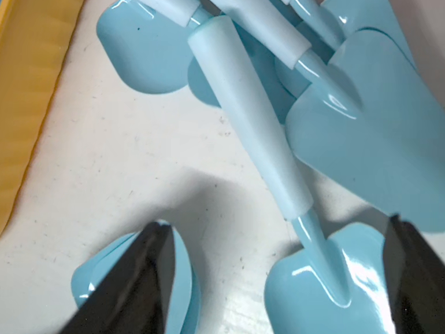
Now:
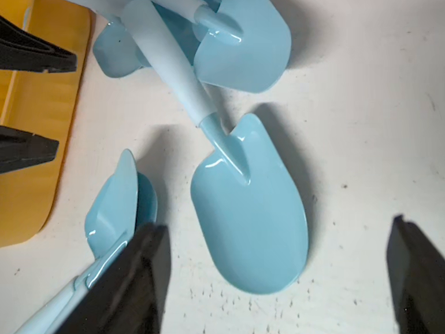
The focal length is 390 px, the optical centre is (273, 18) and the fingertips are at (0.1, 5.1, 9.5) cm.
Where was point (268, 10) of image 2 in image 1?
[419, 97]
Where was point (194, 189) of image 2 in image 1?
[268, 298]
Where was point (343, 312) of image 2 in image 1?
out of view
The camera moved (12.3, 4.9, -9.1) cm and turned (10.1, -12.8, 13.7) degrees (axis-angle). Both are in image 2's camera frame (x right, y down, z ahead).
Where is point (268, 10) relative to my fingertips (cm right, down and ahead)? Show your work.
Same point in image 1: (419, 97)
Lens distortion: small
Corrected for the turn = (419, 97) rotated by (-10.1, 12.8, -13.7) degrees = (567, 131)
Shift in x = 567 - 268 = 299 px
Pixels from centre = 567 - 273 = 294 px
Depth = (focal length × move right - pixels from centre × move ahead) / shift = (390 × 12.3 - 294 × (-9.1)) / 299 = (4797 - (-2675.4)) / 299 = 7472.4 / 299 = 25.0 cm
Right of the camera = (x - centre x) × depth / focal length = (268 - 273) × 25.0 / 390 = -0.3 cm
Down from the camera = (y - centre y) × depth / focal length = (10 - 18) × 25.0 / 390 = -0.5 cm
Offset = (right, down, depth) - fingertips = (-0.3, -0.5, 25.0) - (0.1, 5.1, 9.5) = (-0.4, -5.6, 15.5) cm
Between the fingers? no
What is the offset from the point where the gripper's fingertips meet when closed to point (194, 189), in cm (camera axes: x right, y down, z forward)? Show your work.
Same point in image 1: (268, 298)
Lens distortion: small
Corrected for the turn = (268, 298) rotated by (-10.1, 12.8, -13.7) degrees = (454, 416)
Shift in x = 454 - 194 = 260 px
Pixels from centre = 454 - 273 = 181 px
Depth = (focal length × move right - pixels from centre × move ahead) / shift = (390 × 12.3 - 181 × (-9.1)) / 260 = (4797 - (-1647.1)) / 260 = 6444.1 / 260 = 24.8 cm
Right of the camera ≈ -5.1 cm
Down from the camera ≈ 10.2 cm
Offset = (right, down, depth) - fingertips = (-5.1, 10.2, 24.8) - (0.1, 5.1, 9.5) = (-5.2, 5.1, 15.3) cm
Between the fingers? no
